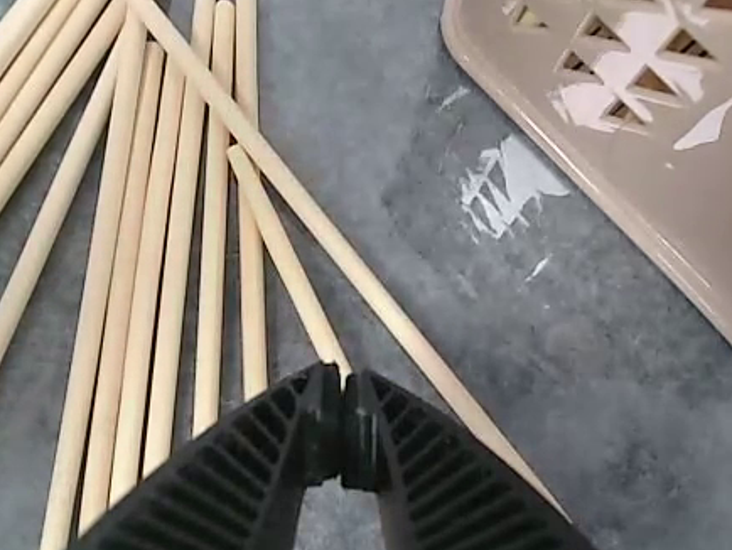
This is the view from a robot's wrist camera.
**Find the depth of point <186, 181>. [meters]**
approx. 0.195m

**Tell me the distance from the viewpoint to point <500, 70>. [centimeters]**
approx. 19.9cm

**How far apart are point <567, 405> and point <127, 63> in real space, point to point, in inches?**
approx. 5.7in

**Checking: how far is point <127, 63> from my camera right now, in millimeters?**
approx. 201mm

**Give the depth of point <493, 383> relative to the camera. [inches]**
approx. 7.6in

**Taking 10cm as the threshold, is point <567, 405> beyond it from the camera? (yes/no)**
yes

